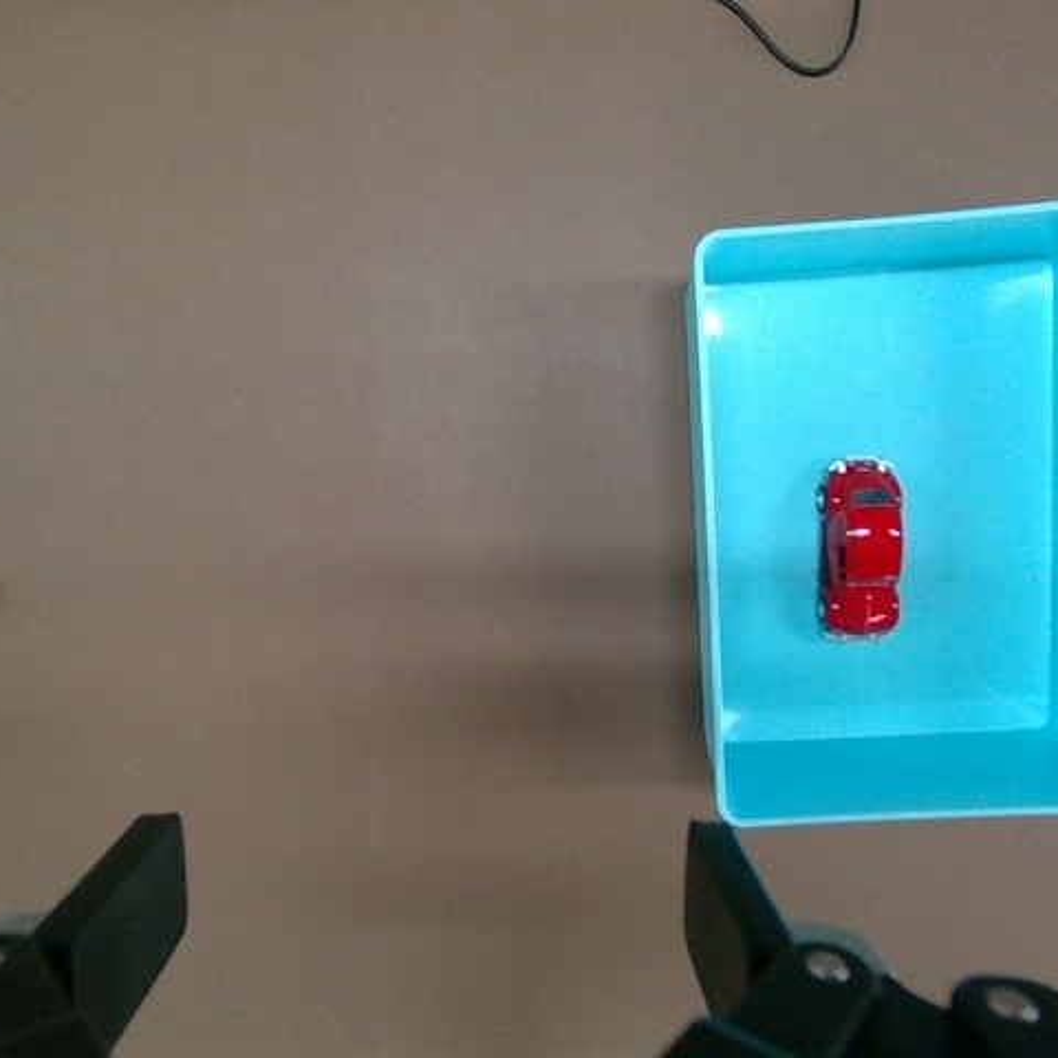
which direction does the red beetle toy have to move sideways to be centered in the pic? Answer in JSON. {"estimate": "left"}
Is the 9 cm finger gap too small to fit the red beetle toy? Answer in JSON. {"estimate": false}
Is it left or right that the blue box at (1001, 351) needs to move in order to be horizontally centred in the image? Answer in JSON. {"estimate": "left"}
